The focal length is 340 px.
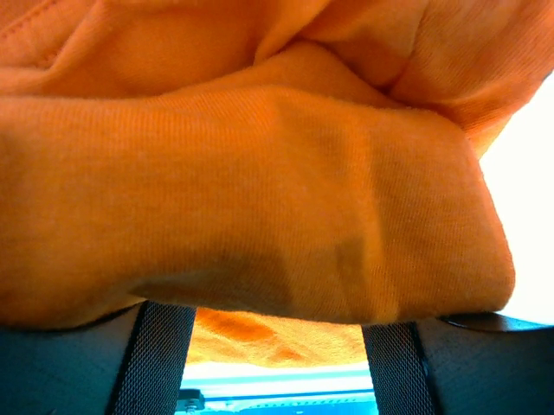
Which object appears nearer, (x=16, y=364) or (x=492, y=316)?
(x=16, y=364)

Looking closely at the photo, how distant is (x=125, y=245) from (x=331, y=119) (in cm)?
5.3

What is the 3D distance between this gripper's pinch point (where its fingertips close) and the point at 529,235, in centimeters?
12.8

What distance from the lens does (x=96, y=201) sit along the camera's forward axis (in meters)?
0.066

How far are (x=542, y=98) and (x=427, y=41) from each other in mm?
53

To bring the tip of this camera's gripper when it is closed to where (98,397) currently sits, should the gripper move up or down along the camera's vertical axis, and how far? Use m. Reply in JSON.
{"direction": "down", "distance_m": 0.020}

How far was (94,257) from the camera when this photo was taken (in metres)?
0.064

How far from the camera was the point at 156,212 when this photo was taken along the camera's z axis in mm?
67

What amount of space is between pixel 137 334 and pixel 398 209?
0.069 metres

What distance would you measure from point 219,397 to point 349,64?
0.421 m

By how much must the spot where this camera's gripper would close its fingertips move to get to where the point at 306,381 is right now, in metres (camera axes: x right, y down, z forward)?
(0.031, 0.171, 0.221)

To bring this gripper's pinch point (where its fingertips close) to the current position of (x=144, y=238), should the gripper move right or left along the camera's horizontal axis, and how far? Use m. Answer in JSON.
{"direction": "left", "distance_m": 0.025}

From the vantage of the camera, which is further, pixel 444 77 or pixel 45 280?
pixel 444 77

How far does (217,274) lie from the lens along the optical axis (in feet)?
0.236

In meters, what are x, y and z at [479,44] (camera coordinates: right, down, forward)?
(0.048, -0.040, 0.081)

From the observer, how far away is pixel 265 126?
74 millimetres

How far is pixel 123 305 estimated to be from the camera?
0.071 m

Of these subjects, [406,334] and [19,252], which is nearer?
[19,252]

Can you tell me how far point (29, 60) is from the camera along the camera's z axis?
82 millimetres

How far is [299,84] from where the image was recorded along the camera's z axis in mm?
82

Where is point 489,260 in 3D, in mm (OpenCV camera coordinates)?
(48, 12, 77)

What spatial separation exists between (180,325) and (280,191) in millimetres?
68

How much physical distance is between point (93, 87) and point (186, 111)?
3.1 cm

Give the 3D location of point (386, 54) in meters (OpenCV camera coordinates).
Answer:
(0.027, -0.039, 0.085)

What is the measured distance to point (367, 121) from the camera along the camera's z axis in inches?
3.20
